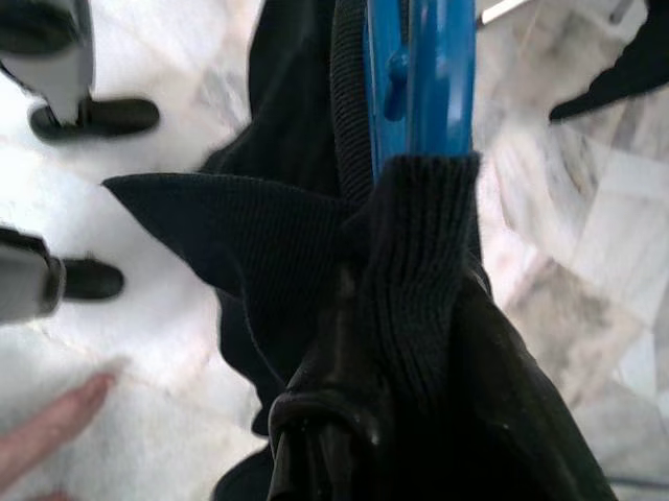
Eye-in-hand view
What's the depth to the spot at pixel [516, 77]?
39.4 in

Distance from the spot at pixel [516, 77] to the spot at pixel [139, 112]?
32.9 in

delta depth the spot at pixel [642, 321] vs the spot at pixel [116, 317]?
14.1 in

